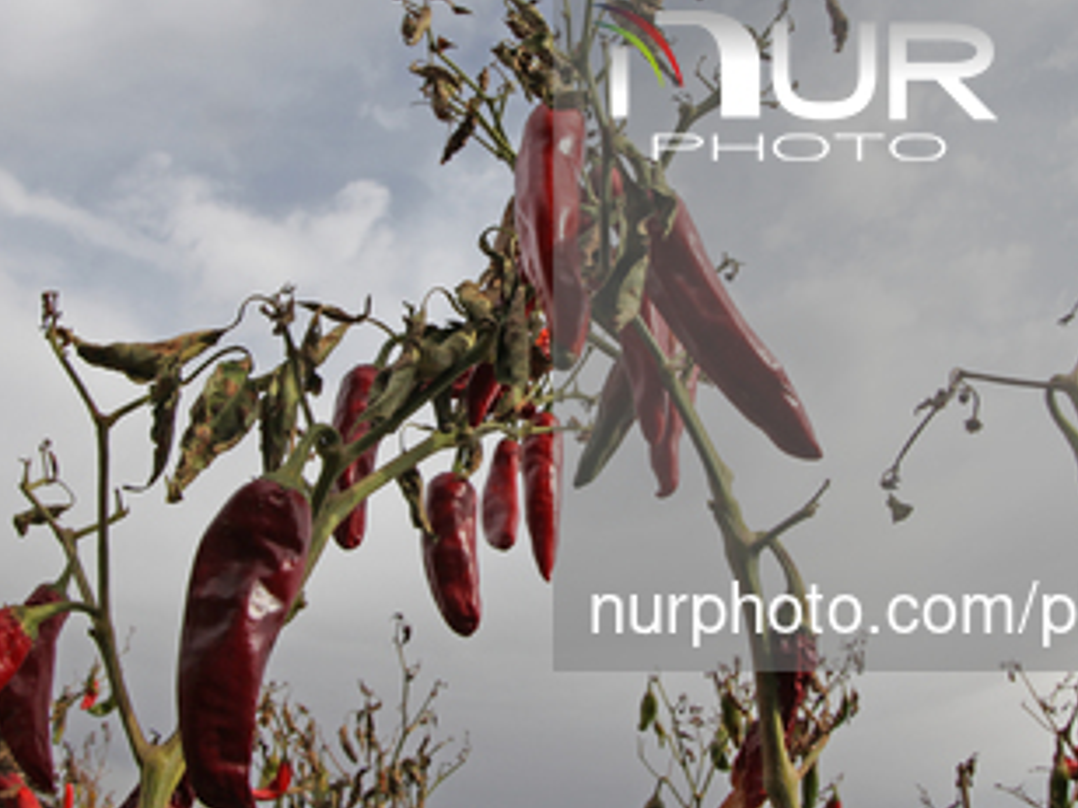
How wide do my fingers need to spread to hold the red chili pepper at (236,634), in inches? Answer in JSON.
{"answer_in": 1.4}
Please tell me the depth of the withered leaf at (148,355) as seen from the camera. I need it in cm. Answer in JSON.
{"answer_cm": 55.3}
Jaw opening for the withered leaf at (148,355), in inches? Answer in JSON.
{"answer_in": 0.6}
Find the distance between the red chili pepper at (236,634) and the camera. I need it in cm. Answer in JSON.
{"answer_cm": 55.0}
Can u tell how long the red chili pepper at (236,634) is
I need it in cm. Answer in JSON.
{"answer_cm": 13.0}
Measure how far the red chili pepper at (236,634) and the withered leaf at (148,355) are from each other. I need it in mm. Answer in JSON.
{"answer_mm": 114}
